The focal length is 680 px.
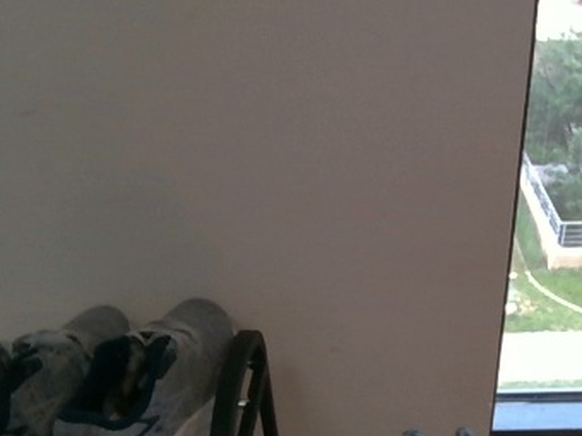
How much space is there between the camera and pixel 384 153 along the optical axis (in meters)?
0.579

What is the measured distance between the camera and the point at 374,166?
58.5cm

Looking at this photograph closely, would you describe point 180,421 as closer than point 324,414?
Yes

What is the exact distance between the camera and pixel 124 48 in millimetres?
566

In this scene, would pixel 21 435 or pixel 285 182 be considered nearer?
pixel 21 435

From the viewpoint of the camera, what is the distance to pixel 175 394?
526 millimetres

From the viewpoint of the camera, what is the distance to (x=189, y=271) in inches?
25.70

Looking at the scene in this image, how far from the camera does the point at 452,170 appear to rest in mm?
579

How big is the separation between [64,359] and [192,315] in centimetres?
13.6

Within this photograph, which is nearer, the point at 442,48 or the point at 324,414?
the point at 442,48

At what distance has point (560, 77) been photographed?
0.938 metres

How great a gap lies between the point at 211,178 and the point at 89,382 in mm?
197

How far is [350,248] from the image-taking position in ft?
2.050

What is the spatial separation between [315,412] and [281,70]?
1.199 feet

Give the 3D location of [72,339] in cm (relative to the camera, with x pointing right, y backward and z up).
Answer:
(-16.5, -53.9, -9.4)

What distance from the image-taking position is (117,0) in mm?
549

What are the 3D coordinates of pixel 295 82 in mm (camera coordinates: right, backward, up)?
(5, -561, 106)

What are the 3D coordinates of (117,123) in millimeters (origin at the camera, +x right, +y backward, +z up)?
(-140, -594, 75)

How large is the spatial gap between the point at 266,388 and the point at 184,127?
0.885 feet

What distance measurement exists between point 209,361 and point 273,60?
25.2cm

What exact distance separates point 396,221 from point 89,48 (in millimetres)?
283
